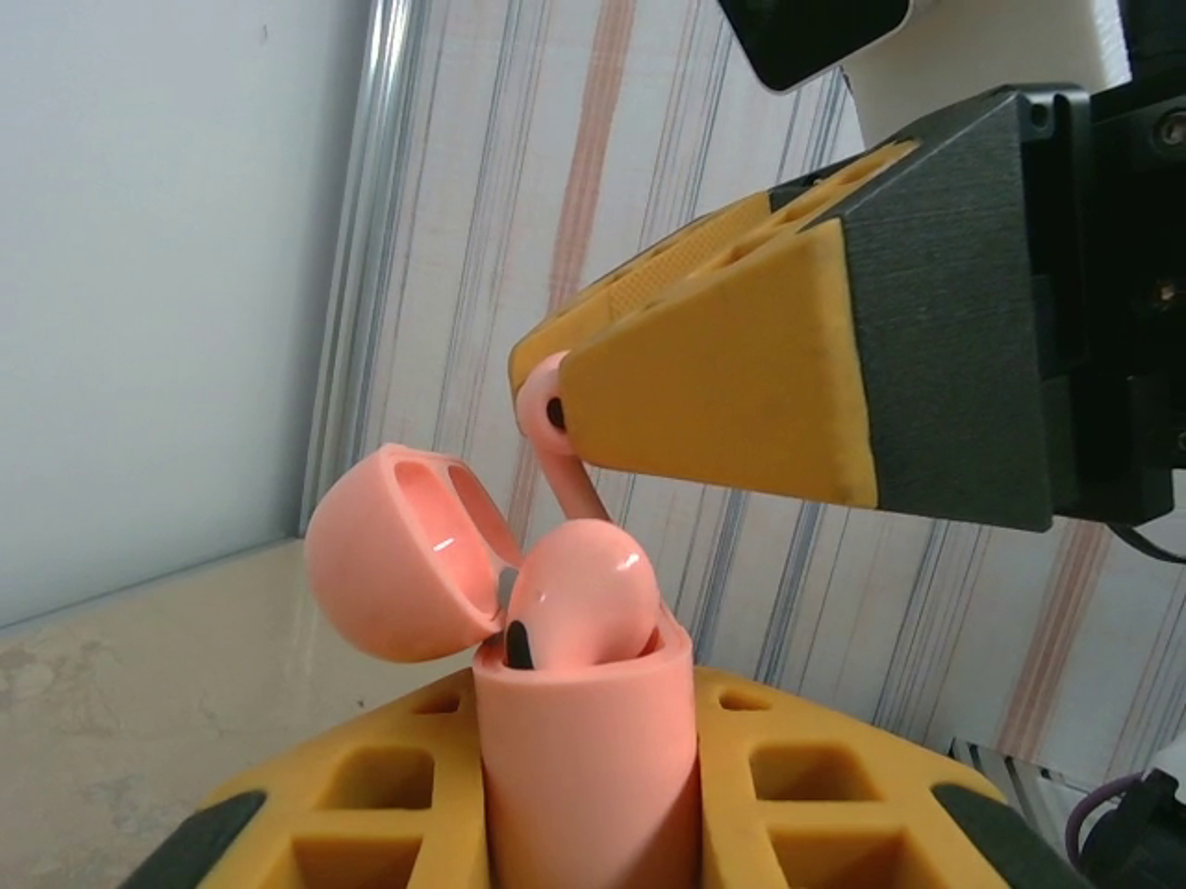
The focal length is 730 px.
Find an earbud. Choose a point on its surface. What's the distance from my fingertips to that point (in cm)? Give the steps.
Where the fingertips would meet: at (591, 703), depth: about 9.4 cm
Earbud: at (586, 602), depth: about 6.8 cm
Forward = object depth - fingertip depth = 6.8 - 9.4 = -2.6 cm
Right of the fingertips: about -0.1 cm
Down from the fingertips: about -1.9 cm
Straight-line distance = sqrt(forward^2 + right^2 + down^2) = sqrt((-2.6)^2 + (-0.1)^2 + (-1.9)^2) = 3.2 cm
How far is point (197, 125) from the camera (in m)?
0.671
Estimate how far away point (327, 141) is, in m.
0.824
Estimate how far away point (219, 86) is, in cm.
68.2
